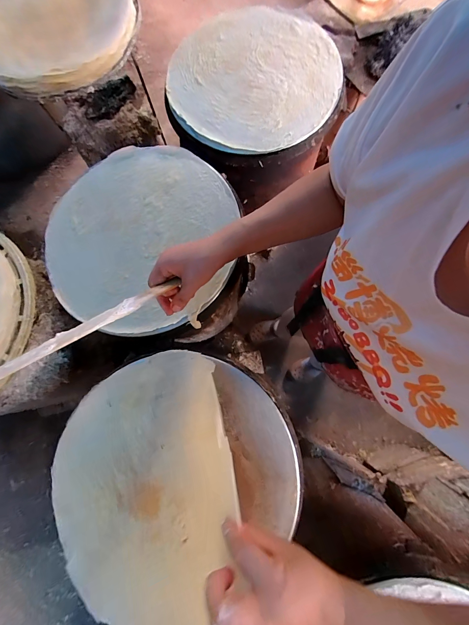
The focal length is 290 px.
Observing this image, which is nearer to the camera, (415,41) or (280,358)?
(415,41)

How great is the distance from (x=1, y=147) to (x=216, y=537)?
6.717ft

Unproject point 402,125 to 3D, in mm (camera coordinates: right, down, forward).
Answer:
(121, -135, 208)

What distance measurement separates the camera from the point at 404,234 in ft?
0.777

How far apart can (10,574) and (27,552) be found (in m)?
0.053

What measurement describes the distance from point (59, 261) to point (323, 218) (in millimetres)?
470

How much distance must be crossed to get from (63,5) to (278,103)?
60.0cm

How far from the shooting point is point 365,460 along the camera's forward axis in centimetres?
125.2

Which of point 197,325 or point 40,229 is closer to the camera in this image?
point 197,325

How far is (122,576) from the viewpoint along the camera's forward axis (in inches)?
16.07

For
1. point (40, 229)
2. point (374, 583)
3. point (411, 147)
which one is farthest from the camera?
point (40, 229)

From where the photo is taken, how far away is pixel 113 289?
521 millimetres

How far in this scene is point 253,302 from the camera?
1353 millimetres

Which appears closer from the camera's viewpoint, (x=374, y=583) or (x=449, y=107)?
(x=449, y=107)

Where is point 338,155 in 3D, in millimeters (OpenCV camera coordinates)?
(122, -185, 338)

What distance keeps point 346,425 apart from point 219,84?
1.325 m

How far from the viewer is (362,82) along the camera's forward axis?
0.732m

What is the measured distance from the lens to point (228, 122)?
1.975 feet

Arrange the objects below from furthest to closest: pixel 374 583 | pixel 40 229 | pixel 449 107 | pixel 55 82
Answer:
1. pixel 40 229
2. pixel 55 82
3. pixel 374 583
4. pixel 449 107

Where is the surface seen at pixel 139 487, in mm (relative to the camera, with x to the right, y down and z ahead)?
(-143, 262, 441)

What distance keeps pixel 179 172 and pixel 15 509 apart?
91.6cm

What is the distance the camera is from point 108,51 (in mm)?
617

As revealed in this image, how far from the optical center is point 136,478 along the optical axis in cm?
44.8
